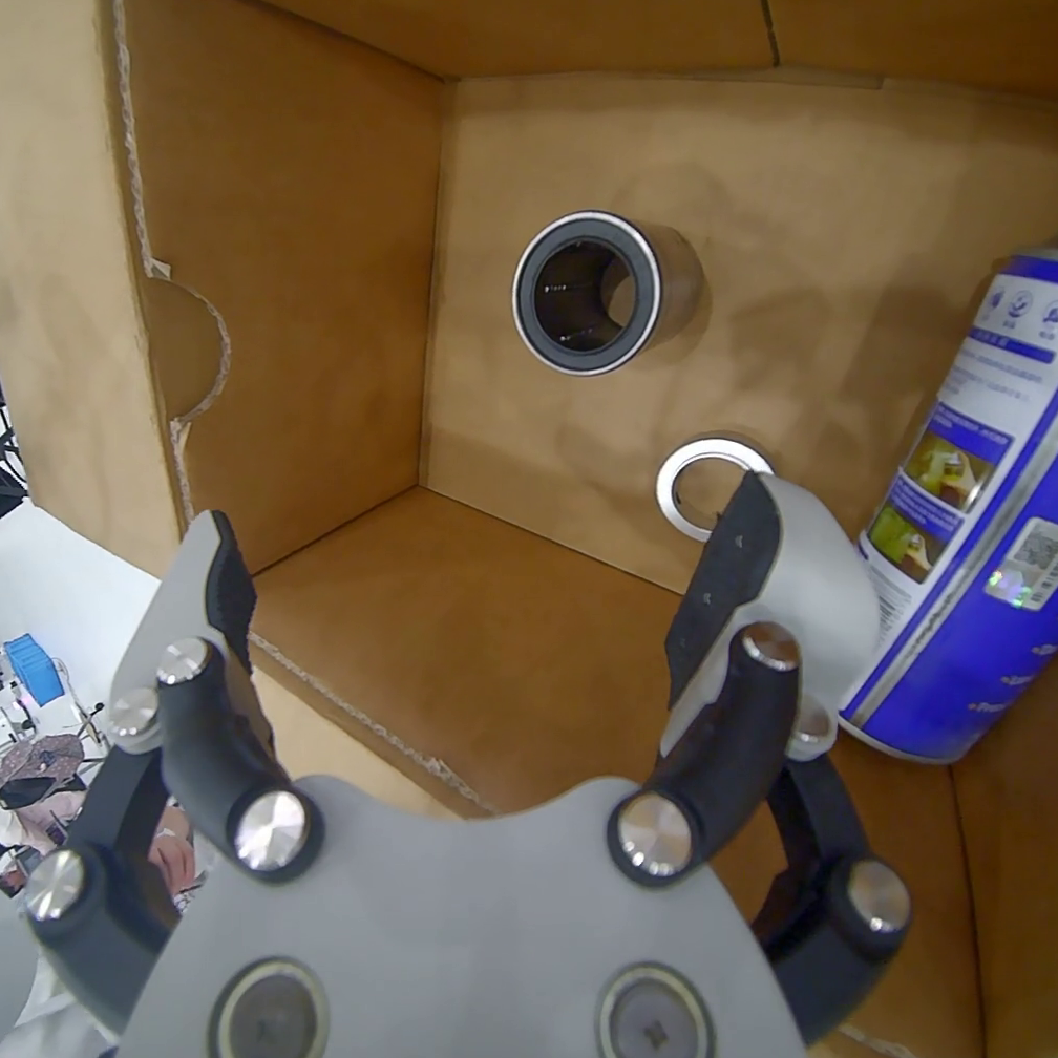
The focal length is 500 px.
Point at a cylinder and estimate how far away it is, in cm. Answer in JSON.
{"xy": [601, 288], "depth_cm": 21.6}
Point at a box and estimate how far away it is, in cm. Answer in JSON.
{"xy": [321, 156], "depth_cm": 19.2}
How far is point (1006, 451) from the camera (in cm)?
12.0
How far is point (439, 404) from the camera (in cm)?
30.2
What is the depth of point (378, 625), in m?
0.222
